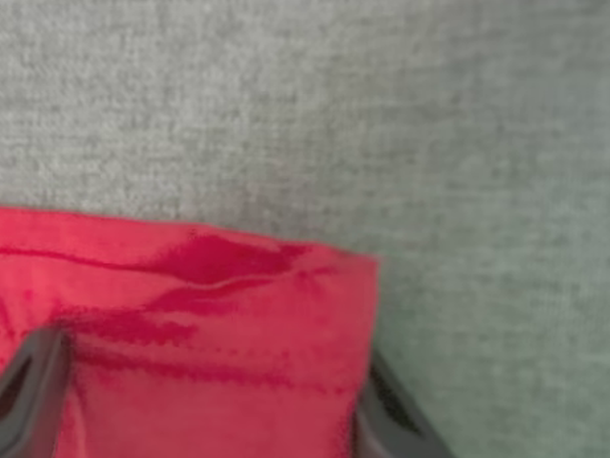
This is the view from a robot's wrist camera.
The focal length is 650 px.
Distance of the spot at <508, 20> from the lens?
10 cm
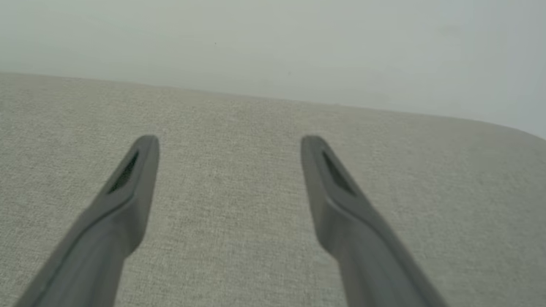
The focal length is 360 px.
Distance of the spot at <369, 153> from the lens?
38 cm
